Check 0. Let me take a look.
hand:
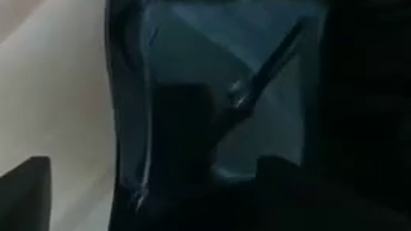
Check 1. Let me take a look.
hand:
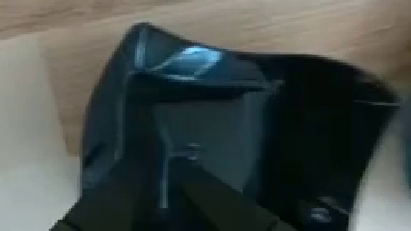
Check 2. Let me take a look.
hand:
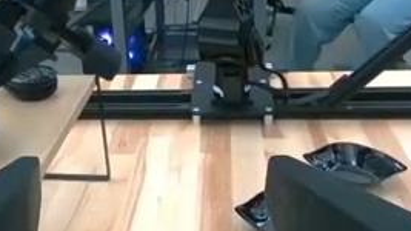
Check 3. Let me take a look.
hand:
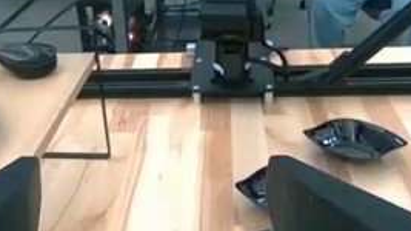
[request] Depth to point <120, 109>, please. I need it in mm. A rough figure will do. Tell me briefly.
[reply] The z-distance from the camera to point <120, 109> is 769 mm.
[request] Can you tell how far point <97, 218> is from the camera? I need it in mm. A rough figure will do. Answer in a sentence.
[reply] The distance from the camera to point <97, 218> comes out to 550 mm.
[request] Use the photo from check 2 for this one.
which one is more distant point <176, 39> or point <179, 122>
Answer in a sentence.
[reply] When point <176, 39> and point <179, 122> are compared by camera distance, the farther is point <176, 39>.
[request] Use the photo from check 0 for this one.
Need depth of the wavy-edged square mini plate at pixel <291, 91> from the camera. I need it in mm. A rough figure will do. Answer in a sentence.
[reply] Seen from the camera, the wavy-edged square mini plate at pixel <291, 91> lies at a depth of 117 mm.
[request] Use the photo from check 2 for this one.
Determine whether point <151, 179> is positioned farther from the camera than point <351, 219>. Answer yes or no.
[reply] Yes
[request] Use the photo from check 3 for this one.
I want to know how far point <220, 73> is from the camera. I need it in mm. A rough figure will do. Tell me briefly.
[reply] The distance from the camera to point <220, 73> is 789 mm.
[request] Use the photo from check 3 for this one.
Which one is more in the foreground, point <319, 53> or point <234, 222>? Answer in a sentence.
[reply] Looking at point <319, 53> and point <234, 222>, the camera sits closer to point <234, 222>.
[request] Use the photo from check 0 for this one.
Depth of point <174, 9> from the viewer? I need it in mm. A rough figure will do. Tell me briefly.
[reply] The camera is separated from point <174, 9> by 105 mm.
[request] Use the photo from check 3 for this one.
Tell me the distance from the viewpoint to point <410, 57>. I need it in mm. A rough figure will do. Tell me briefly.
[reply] The distance from the camera to point <410, 57> is 859 mm.
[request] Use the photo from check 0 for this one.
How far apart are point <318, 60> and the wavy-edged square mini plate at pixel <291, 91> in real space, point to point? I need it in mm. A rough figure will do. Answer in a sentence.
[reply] A string stretched from point <318, 60> to the wavy-edged square mini plate at pixel <291, 91> would measure 9 mm.
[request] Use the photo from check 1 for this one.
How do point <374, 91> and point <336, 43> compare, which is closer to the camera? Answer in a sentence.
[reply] When point <374, 91> and point <336, 43> are compared by distance to the camera, the closer is point <374, 91>.
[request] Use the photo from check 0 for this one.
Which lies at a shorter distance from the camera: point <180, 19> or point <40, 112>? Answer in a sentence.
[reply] Of point <40, 112> and point <180, 19>, the one nearer the lens is point <180, 19>.
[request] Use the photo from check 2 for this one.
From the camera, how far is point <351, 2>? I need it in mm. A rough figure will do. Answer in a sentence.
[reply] The estimated depth of point <351, 2> from the camera is 2187 mm.
